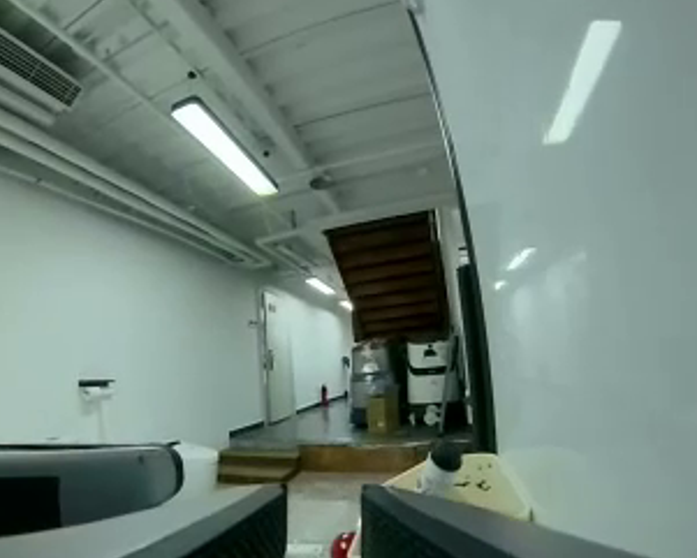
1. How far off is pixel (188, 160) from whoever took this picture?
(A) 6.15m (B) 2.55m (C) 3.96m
B
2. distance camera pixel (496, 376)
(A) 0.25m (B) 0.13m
A
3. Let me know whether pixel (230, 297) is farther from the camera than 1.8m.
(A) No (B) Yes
B
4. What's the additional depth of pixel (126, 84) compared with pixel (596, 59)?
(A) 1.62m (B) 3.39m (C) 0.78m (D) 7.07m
A
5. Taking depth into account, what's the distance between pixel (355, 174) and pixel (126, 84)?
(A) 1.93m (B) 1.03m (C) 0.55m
A
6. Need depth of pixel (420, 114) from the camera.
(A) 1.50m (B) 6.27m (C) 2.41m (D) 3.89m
C
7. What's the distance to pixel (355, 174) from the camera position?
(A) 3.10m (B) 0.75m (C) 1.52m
A
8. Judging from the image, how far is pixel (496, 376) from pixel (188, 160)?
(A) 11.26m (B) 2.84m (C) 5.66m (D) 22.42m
B
